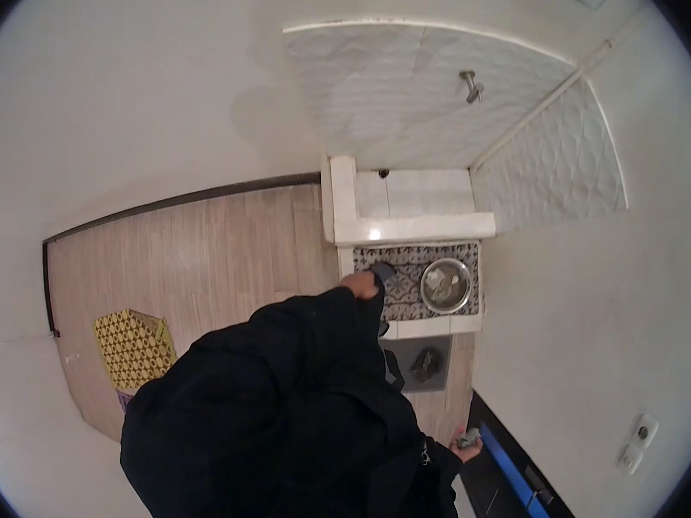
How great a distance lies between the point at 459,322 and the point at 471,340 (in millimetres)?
166

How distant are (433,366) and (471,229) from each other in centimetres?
80.7

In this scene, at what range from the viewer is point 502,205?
3.374 feet

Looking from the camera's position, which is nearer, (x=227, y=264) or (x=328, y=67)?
(x=328, y=67)

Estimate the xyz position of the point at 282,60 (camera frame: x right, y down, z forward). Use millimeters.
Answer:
(-149, -488, 504)

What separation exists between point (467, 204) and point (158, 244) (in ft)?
6.40

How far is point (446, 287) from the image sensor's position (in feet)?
4.29

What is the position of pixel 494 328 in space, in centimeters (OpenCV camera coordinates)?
(72.6, 33.7, 111.7)

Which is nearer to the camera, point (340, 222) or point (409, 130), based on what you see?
point (409, 130)

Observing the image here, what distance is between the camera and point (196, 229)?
1.47 metres

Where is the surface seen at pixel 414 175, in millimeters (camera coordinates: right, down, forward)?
(372, -447, 1351)

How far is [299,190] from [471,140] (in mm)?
974

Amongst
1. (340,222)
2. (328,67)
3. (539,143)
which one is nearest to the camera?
(328,67)

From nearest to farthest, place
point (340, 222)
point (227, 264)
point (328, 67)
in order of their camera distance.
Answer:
point (328, 67) → point (340, 222) → point (227, 264)

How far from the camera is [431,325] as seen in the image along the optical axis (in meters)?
1.35

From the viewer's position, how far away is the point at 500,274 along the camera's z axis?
3.570 feet

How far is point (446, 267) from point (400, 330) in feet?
1.33

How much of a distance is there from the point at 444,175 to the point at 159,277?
6.195 ft

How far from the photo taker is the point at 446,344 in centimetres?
138.3

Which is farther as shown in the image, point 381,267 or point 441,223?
point 381,267

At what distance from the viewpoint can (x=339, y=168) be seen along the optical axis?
1143 millimetres

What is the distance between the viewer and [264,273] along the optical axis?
146.7 centimetres

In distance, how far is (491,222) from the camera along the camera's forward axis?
1.13 meters
